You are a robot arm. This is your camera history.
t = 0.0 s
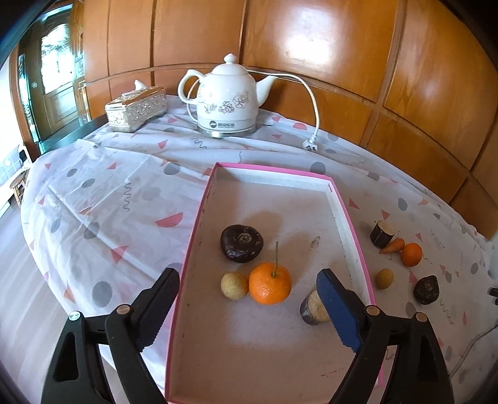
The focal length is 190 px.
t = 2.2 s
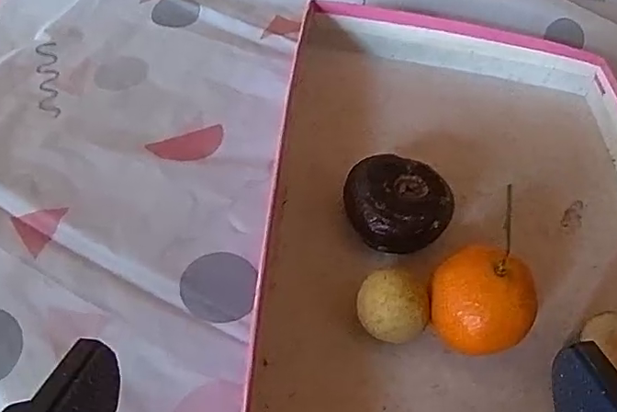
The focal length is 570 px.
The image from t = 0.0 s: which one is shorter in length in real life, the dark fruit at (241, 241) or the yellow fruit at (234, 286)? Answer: yellow fruit
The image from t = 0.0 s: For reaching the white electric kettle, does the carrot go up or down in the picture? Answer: up
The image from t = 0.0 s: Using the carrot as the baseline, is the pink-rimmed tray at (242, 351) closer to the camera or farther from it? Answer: closer
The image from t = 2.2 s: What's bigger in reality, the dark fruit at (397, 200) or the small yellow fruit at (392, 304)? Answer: dark fruit
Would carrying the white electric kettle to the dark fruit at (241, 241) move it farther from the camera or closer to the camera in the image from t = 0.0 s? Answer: closer
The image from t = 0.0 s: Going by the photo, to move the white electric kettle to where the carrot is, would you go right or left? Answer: right
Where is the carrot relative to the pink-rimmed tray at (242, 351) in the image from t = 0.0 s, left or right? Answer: right
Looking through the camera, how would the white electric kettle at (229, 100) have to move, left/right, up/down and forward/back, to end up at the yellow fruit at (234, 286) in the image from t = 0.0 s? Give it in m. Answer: right: 0.026, then down: 0.308, then back: 0.185
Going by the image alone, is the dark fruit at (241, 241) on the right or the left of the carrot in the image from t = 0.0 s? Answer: left
